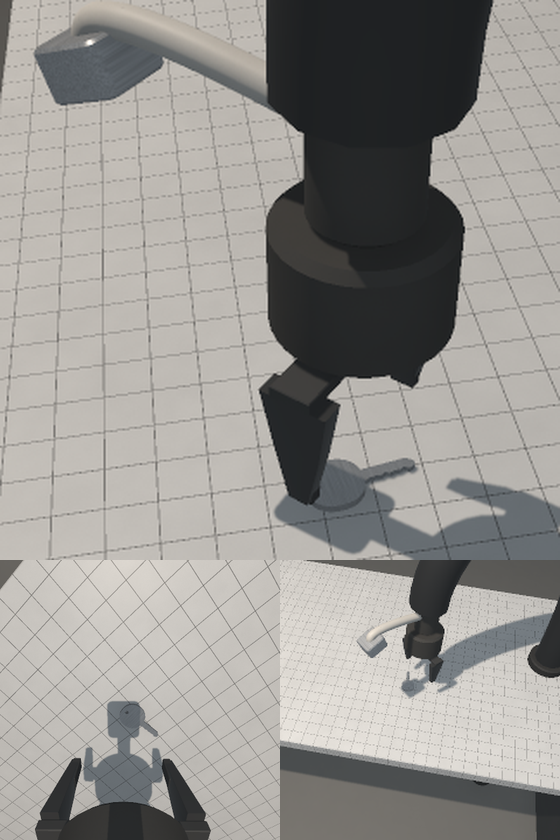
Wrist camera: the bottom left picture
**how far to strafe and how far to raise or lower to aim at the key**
To center the key on the tool axis, the gripper moves 1.5 centimetres to the right and 1.6 centimetres up.

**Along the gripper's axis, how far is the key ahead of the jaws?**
Depth-wise, along the approach, the key lies in front of the fingers by 5.2 centimetres.

